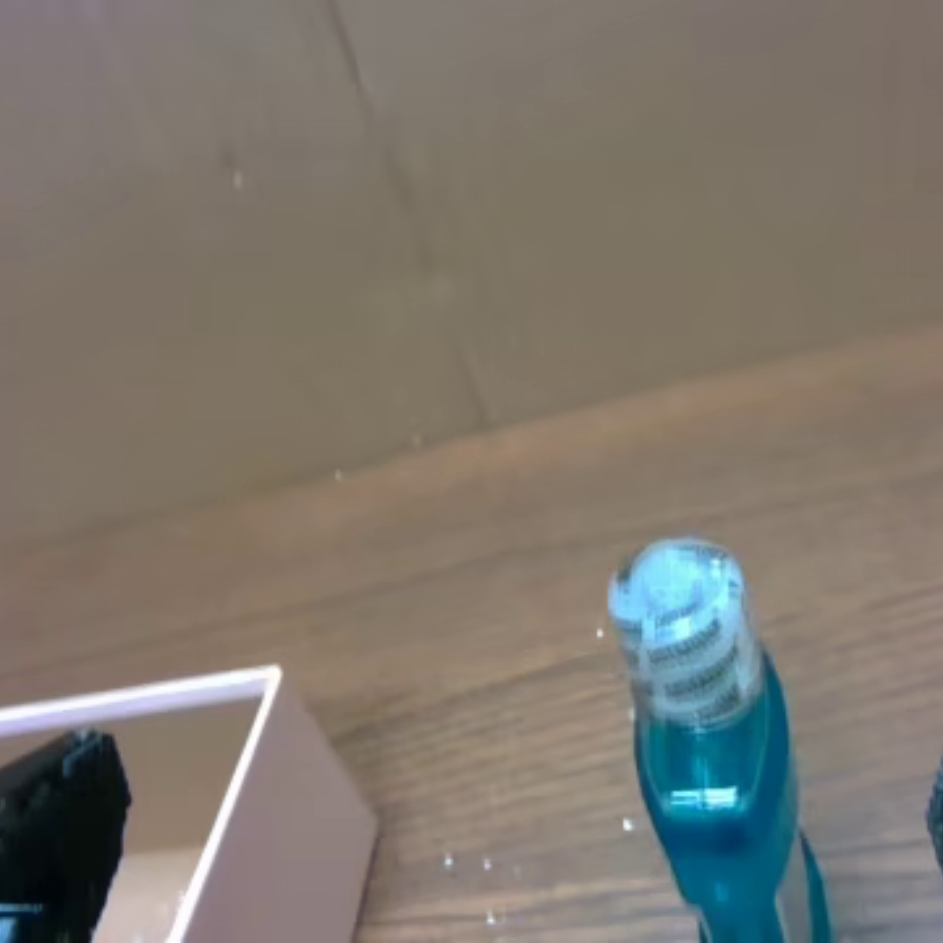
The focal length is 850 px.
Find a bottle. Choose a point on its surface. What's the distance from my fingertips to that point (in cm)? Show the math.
Where the fingertips would meet: pixel (514, 780), depth ≈ 9.5 cm
Bottle: pixel (713, 732), depth ≈ 20.1 cm
Forward = object depth − fingertip depth = 20.1 − 9.5 = 10.6 cm
Right of the fingertips ≈ 4.7 cm
Down from the fingertips ≈ 2.8 cm
Straight-line distance = √(forward² + right² + down²) = √(10.6² + 4.7² + 2.8²) = 11.9 cm
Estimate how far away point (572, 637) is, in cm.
43.8
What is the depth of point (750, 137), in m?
0.522
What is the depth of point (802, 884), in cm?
23.7
